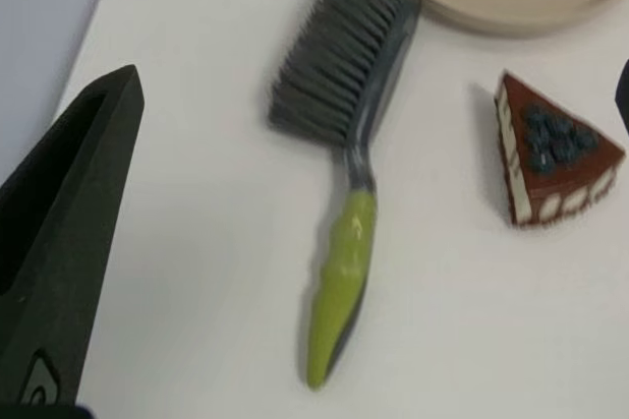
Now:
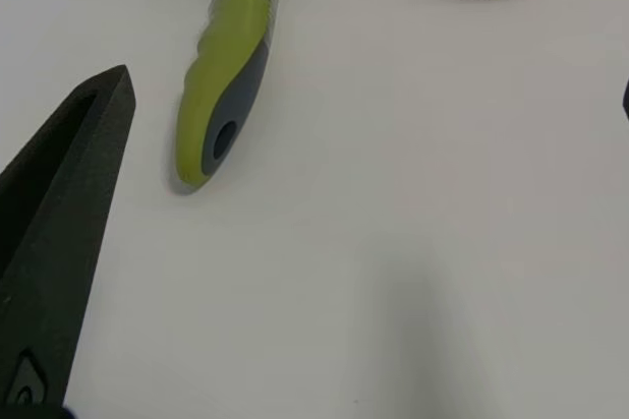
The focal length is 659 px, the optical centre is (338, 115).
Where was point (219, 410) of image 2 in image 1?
out of view
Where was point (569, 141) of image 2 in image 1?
[557, 392]
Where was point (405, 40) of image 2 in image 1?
[464, 265]
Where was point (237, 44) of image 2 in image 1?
[349, 285]
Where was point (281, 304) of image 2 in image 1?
out of view
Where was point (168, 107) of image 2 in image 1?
[295, 300]
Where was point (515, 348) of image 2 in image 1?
out of view
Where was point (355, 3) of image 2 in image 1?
[432, 214]
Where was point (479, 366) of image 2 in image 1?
out of view
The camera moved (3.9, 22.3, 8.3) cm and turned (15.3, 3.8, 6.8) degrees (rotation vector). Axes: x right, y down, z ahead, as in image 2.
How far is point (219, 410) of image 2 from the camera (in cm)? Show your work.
Same point in image 1: out of view, so can't triangulate
Estimated depth ~ 17.9 cm
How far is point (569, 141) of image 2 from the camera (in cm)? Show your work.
Same point in image 1: (557, 392)
Lens distortion: small
Corrected for the turn = (557, 392) rotated by (-15.3, -3.8, -6.8) degrees = (587, 589)
Disparity in y = 589 - 141 = 448 px
Pixels from centre = 589 - 115 = 474 px
Depth = (focal length * move down - pixels from centre * move ahead) / disparity = (659 * 22.3 - 474 * 8.3) / 448 = (14695.7 - 3934.2) / 448 = 10761.5 / 448 = 24.0 cm
